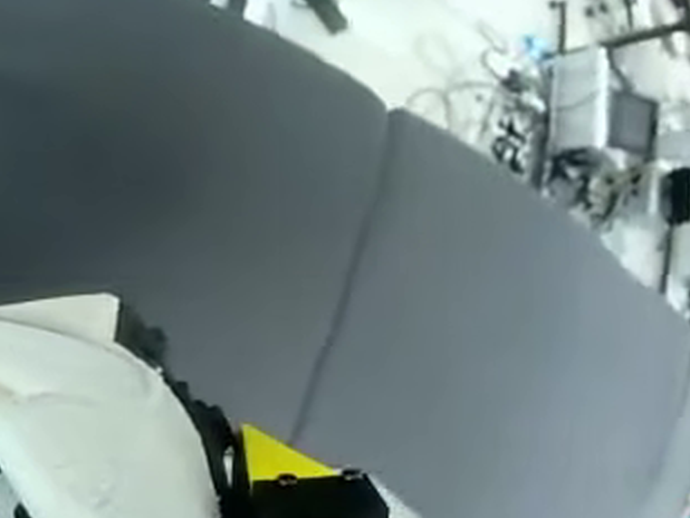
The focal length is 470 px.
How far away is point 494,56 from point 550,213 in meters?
1.217

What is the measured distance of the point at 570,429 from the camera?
2.247ft

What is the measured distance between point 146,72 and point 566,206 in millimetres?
1694

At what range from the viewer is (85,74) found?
0.311 meters

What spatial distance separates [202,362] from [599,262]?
24.46 inches

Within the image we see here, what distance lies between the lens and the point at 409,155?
47.0cm

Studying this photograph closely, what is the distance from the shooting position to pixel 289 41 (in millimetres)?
399

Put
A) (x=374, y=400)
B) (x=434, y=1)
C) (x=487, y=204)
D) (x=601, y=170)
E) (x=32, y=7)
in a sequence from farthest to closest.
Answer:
(x=601, y=170) → (x=434, y=1) → (x=487, y=204) → (x=374, y=400) → (x=32, y=7)

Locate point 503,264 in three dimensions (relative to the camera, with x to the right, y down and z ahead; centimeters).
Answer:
(19.5, 0.7, 55.2)

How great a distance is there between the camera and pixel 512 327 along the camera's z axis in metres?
0.570

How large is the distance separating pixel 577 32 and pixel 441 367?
212.0 cm

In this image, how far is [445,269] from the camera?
502 mm

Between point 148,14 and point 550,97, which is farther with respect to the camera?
point 550,97

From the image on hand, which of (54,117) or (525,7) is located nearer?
(54,117)

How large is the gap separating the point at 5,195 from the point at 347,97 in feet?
1.032

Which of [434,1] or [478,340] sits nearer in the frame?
[478,340]

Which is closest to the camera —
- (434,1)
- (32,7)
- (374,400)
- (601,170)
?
(32,7)

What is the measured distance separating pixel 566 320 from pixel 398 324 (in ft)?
1.050

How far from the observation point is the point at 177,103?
351mm

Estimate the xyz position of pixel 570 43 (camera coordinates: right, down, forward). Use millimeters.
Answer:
(1120, -947, 1862)

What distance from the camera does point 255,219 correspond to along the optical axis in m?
0.391

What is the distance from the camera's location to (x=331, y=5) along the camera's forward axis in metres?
1.210

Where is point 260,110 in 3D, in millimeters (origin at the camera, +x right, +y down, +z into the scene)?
(-69, -128, 388)
